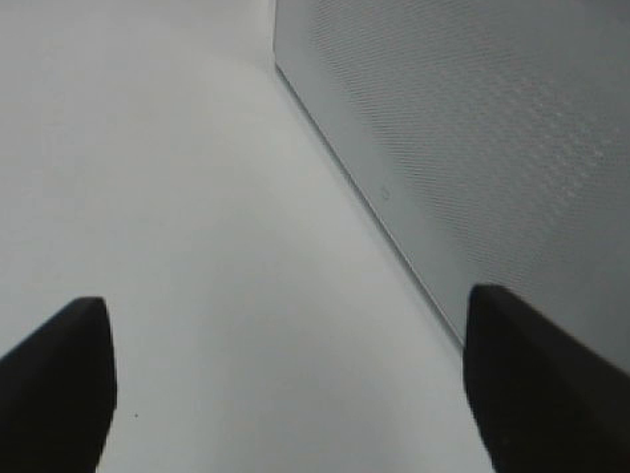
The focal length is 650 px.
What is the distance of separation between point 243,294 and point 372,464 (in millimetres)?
126

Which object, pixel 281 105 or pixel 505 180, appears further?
pixel 281 105

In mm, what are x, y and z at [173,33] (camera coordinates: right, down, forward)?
(-126, -180, 567)

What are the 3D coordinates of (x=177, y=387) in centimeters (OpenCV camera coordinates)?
(-7.9, 8.6, 38.2)

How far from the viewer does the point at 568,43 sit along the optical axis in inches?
9.64

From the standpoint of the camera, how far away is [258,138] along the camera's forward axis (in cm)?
50.3

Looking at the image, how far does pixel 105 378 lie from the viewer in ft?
0.384

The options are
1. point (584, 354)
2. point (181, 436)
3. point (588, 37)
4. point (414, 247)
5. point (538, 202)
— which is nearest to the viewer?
point (584, 354)

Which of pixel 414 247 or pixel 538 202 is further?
pixel 414 247

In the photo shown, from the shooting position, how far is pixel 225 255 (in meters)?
0.437

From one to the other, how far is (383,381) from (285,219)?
13.0 cm

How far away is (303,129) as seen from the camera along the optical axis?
51.3cm

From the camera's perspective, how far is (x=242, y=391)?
38.5cm

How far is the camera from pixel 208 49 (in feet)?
1.830

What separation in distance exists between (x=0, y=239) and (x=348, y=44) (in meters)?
0.260

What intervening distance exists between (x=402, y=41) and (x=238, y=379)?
0.697ft

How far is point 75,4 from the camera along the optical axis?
57.9 cm

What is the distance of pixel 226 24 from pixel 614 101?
418 millimetres

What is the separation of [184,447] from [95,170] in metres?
0.210

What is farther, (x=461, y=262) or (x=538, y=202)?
(x=461, y=262)

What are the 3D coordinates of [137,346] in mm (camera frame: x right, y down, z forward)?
(-105, 65, 395)

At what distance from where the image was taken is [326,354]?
404 millimetres

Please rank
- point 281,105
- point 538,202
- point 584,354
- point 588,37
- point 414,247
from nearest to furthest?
point 584,354, point 588,37, point 538,202, point 414,247, point 281,105
